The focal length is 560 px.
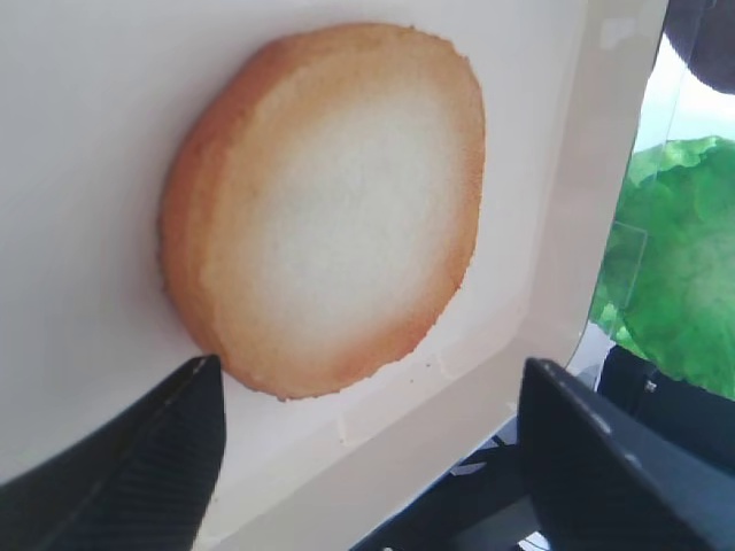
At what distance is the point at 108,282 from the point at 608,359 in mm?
419

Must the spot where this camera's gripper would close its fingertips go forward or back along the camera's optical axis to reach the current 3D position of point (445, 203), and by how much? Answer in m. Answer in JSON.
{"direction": "forward", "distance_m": 0.036}

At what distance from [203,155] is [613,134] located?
0.163 m

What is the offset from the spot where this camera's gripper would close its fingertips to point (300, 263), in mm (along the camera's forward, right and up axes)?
(8, -17, 25)

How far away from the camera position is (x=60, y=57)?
9.6 centimetres

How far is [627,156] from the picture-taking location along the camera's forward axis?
0.213 metres

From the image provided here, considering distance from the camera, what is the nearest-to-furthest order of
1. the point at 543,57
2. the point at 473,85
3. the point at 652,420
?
1. the point at 473,85
2. the point at 543,57
3. the point at 652,420

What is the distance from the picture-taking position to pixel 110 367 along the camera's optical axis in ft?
0.408

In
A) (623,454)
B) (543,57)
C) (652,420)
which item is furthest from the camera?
(652,420)

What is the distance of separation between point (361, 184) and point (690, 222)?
0.610 ft

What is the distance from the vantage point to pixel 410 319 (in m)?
0.167

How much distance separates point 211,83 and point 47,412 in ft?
0.251

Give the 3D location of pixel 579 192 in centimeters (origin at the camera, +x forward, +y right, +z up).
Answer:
(22.8, 8.5, 2.3)

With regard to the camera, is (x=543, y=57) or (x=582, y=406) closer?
(x=582, y=406)

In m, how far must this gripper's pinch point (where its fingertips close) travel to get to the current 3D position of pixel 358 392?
0.074

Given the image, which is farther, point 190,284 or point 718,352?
point 718,352

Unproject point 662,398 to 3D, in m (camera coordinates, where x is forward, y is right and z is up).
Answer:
(0.439, 0.227, -0.115)

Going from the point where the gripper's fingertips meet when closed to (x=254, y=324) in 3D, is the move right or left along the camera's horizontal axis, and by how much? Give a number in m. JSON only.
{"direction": "left", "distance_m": 0.027}

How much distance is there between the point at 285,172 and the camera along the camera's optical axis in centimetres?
11.7

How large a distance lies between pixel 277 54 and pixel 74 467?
83 millimetres

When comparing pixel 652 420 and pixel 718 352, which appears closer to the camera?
pixel 718 352

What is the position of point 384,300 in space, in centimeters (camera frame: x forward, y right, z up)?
(15.5, 0.4, -1.4)

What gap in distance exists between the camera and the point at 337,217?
13.1cm

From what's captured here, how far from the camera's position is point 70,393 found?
0.120m

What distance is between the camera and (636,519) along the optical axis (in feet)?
0.240

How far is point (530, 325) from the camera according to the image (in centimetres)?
26.2

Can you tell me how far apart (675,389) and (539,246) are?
0.269 m
